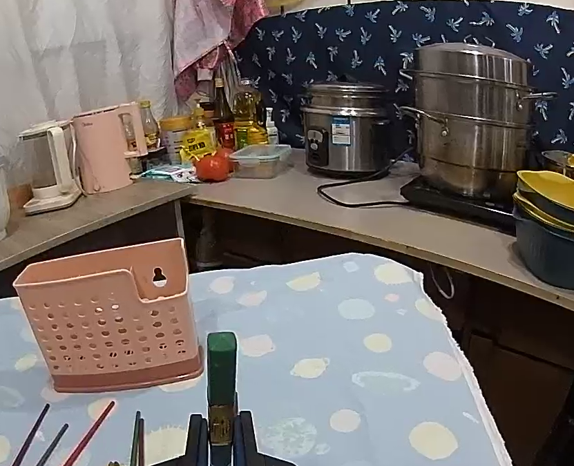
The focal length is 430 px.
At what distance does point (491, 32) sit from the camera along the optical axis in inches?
39.97

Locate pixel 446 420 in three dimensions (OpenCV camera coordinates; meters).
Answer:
(0.164, 0.175, 0.374)

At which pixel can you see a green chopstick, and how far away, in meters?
[221,371], 0.100 meters

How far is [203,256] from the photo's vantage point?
1.253m

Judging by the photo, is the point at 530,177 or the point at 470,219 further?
the point at 470,219

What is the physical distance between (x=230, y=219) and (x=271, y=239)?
14.5 centimetres

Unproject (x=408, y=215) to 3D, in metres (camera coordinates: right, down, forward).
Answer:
(0.260, -0.044, 0.898)

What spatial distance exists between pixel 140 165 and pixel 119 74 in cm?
33.7

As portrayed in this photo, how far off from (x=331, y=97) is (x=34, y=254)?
0.820 m

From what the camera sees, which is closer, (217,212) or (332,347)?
(332,347)

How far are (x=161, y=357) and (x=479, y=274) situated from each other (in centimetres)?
52.4

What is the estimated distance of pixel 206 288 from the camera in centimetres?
63.6

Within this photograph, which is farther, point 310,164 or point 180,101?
point 180,101

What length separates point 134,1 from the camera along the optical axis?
1234 mm

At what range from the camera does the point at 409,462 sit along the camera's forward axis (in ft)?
1.078

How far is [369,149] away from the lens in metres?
1.140

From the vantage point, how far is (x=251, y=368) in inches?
18.36

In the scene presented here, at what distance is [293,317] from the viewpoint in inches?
21.71
